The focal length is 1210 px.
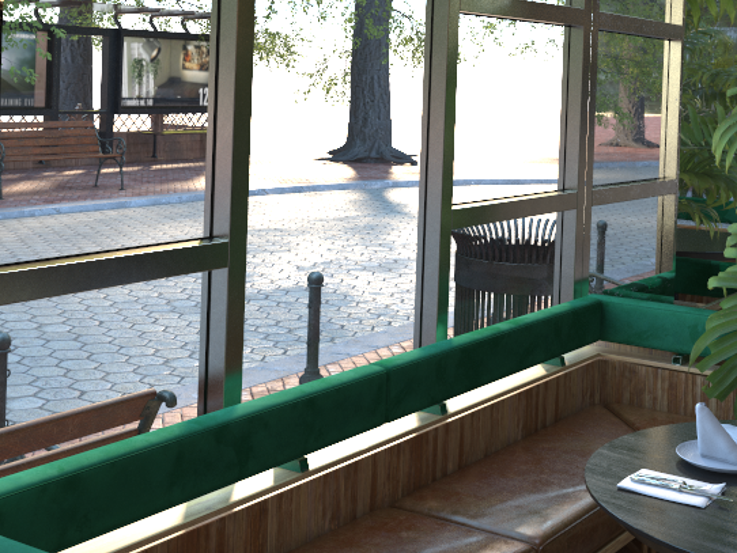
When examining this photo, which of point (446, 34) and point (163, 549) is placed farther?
point (446, 34)

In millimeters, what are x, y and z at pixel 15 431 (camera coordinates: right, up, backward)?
(-733, -315, -2668)

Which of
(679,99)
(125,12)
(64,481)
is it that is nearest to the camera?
(64,481)

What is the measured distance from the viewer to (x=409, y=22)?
3.64m

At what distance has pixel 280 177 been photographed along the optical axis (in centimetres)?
324

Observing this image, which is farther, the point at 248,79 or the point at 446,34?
the point at 446,34

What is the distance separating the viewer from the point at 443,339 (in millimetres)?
3906

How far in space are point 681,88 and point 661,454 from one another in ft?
5.93

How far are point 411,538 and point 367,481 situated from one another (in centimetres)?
26

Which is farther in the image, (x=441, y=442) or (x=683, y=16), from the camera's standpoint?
(x=683, y=16)

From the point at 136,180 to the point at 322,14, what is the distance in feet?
2.59

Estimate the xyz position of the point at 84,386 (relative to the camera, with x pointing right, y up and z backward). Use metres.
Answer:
(-0.62, -0.24, -2.80)

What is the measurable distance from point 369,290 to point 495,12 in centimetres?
104

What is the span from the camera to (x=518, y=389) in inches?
160

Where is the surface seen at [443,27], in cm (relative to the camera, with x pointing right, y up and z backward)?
(23, 77, -371)

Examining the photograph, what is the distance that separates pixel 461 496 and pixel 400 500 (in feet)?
0.57

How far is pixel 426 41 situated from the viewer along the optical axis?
372 centimetres

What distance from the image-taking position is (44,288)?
102 inches

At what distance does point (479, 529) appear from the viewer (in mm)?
3315

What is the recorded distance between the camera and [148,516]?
274 centimetres

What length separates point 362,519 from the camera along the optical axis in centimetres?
334

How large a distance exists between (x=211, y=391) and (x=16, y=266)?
71cm

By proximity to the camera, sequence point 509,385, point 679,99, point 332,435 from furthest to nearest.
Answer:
point 679,99 > point 509,385 > point 332,435
